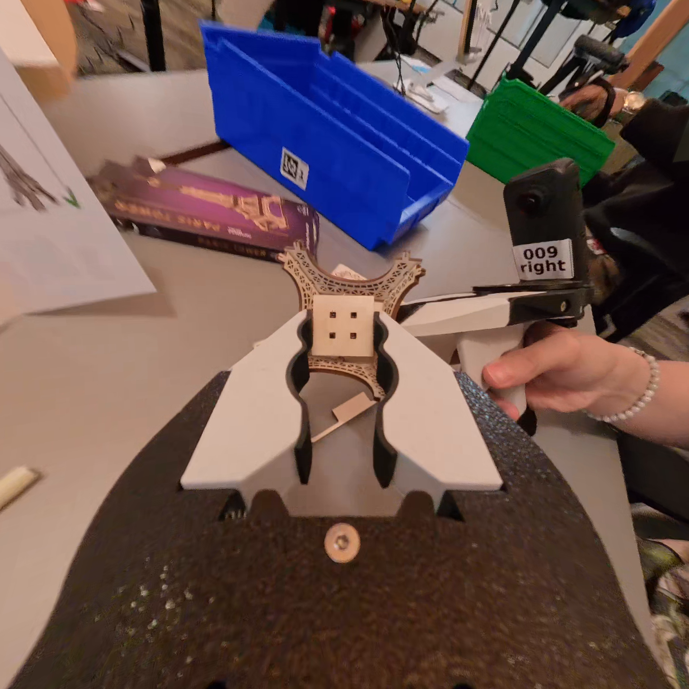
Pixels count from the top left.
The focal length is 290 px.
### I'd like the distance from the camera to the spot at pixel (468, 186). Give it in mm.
610 millimeters.

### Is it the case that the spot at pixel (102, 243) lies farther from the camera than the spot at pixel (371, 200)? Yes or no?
No.

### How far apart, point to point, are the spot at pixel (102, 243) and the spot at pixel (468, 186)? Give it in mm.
658 millimeters.

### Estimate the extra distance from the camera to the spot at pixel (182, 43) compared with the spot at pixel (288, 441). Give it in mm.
2184 millimeters.

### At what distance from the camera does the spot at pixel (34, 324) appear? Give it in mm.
188 millimeters.

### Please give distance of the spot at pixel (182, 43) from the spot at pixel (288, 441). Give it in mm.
3460 millimeters.

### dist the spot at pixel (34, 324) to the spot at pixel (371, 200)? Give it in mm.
298 millimeters.

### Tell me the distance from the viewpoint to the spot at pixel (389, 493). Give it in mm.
207 millimeters.

